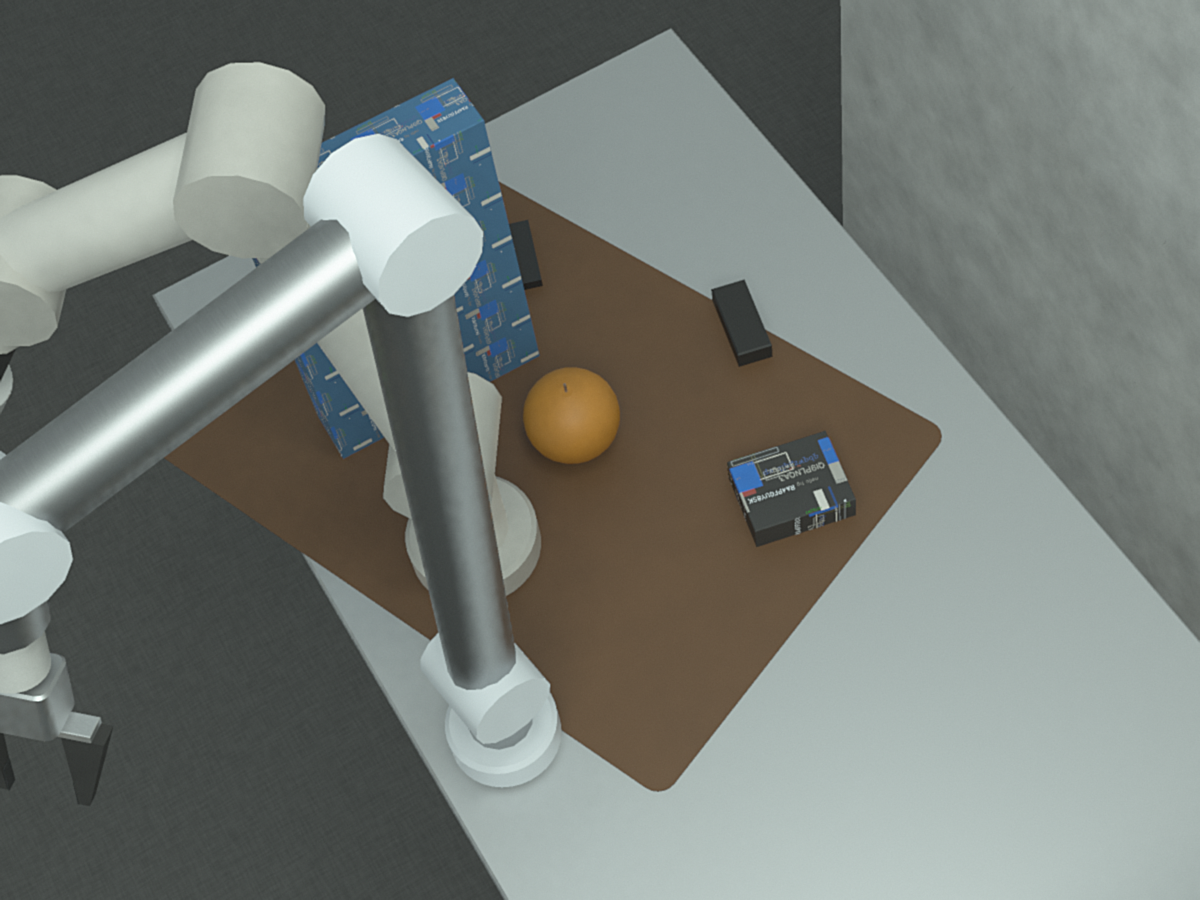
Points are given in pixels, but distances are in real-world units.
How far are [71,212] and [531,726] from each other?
1.745 ft

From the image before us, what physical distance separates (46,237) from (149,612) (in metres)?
1.435

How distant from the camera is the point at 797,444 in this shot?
1704 millimetres

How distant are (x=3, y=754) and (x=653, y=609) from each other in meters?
0.596

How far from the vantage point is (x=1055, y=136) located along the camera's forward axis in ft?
6.093

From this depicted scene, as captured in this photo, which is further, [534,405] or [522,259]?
[522,259]

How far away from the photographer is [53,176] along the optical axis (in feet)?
10.450

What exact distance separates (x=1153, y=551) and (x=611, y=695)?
756mm

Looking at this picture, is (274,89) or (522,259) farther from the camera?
(522,259)

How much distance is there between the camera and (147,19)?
3.345 m

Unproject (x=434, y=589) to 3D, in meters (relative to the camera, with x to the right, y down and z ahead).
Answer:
(-0.113, 0.095, 1.385)

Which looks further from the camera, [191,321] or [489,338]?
[489,338]

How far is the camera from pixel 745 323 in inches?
70.25

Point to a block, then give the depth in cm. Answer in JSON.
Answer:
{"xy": [741, 323], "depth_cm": 178.5}

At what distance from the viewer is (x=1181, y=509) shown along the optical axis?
2.010 meters

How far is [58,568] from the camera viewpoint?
3.599 feet

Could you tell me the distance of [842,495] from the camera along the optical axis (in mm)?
1674

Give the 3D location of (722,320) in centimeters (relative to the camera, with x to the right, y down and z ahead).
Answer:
(10.9, -11.5, 179.8)
